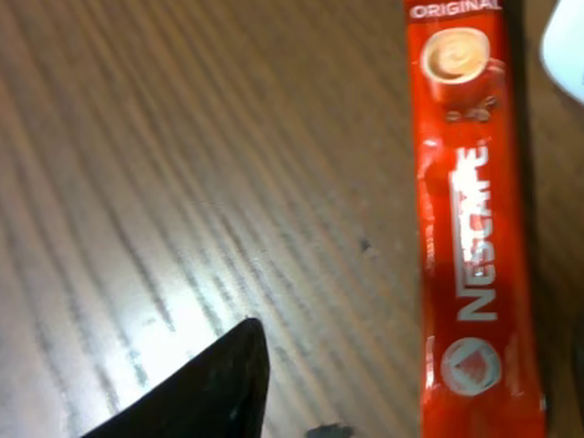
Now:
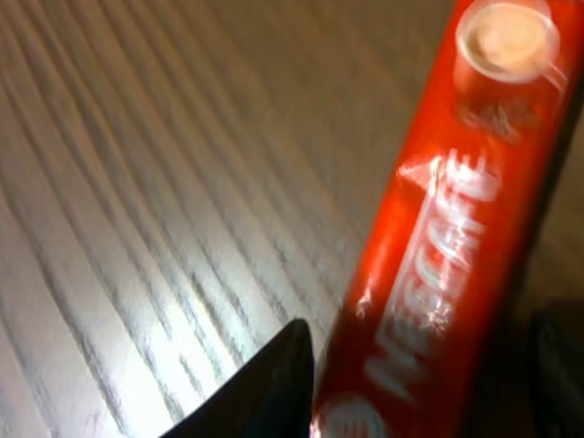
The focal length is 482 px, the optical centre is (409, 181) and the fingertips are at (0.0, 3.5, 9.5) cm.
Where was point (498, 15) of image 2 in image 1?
[442, 40]
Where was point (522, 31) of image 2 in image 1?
[462, 45]
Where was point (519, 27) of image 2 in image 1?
[459, 43]
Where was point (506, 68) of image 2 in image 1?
[462, 73]
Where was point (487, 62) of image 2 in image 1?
[448, 75]
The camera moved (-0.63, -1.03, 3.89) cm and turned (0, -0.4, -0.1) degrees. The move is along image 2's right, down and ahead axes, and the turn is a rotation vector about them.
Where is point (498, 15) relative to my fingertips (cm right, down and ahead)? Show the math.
Same point in image 1: (442, 40)
Lens distortion: small
Without the rotation = (442, 40) rotated by (0, 0.4, 0.1) degrees = (446, 40)
Shift in x = 446 - 498 = -52 px
Pixels from centre = 446 - 409 = 37 px
Depth = (focal length × move right - pixels from centre × move ahead) / shift = (482 × (-0.63) - 37 × 3.89) / (-52) = (-303.66 - 143.93) / (-52) = -447.59 / (-52) = 8.6 cm
Right of the camera = (x - centre x) × depth / focal length = (498 - 409) × 8.6 / 482 = 1.6 cm
Down from the camera = (y - centre y) × depth / focal length = (15 - 181) × 8.6 / 482 = -3.0 cm
Offset = (right, down, depth) - fingertips = (1.6, -3.0, 8.6) - (0.0, 3.5, 9.5) = (1.6, -6.5, -0.9) cm
Between the fingers? no
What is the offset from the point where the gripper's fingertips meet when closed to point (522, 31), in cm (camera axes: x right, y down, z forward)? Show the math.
Same point in image 1: (462, 45)
Lens distortion: small
Without the rotation = (462, 45) rotated by (0, 0.4, 0.1) degrees = (466, 45)
Shift in x = 466 - 522 = -56 px
Pixels from centre = 466 - 409 = 57 px
Depth = (focal length × move right - pixels from centre × move ahead) / shift = (482 × (-0.63) - 57 × 3.89) / (-56) = (-303.66 - 221.73) / (-56) = -525.39 / (-56) = 9.4 cm
Right of the camera = (x - centre x) × depth / focal length = (522 - 409) × 9.4 / 482 = 2.2 cm
Down from the camera = (y - centre y) × depth / focal length = (31 - 181) × 9.4 / 482 = -2.9 cm
Offset = (right, down, depth) - fingertips = (2.2, -2.9, 9.4) - (0.0, 3.5, 9.5) = (2.2, -6.4, -0.1) cm
Between the fingers? no
